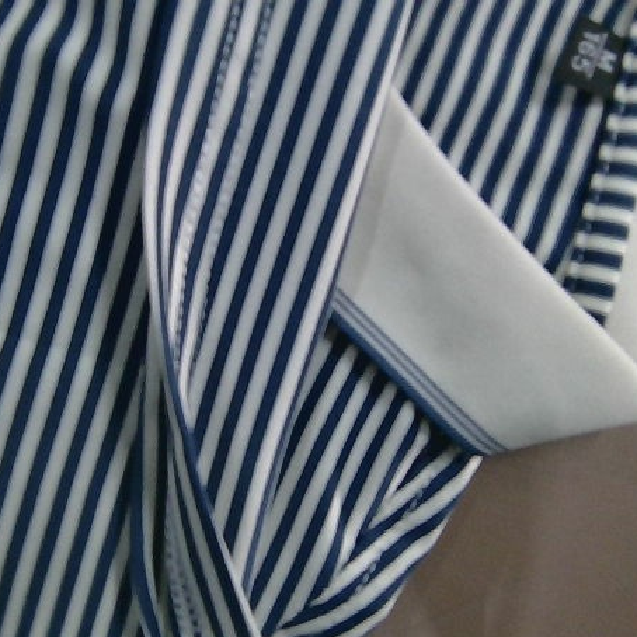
**Question:** Looking at the picture, what's the actual width of the small black size label? A rough figure will do. Write numbers in words.
**Answer:** fourteen millimetres

**Question:** Work out how far the polo shirt is from the camera's viewpoint. A rough figure will do. Write numbers in words.
**Answer:** one hundred thirty-two millimetres

**Question:** How far does the small black size label at pixel (589,63) sit from the polo shirt at pixel (190,293)? A rough figure will do. Write numbers in words.
**Answer:** one hundred seven millimetres

